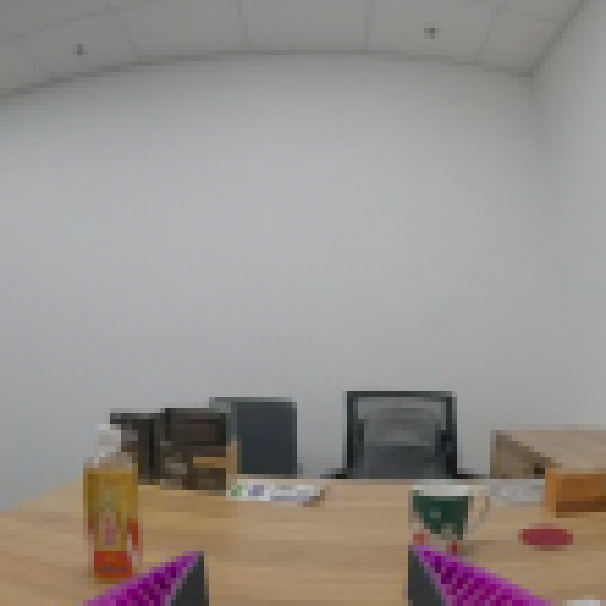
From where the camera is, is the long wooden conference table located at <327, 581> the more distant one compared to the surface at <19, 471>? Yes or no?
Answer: no
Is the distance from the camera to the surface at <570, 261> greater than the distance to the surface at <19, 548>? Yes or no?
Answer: yes
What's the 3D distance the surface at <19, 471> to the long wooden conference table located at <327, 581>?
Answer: The distance is about 2.28 m.
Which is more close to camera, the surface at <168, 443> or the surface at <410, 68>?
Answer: The surface at <168, 443> is nearer.
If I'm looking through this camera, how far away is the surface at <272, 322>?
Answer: 2.12 m.
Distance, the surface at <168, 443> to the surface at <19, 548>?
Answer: Somewhere around 0.42 m.
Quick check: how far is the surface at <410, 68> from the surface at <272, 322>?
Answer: My estimate is 1.49 m.
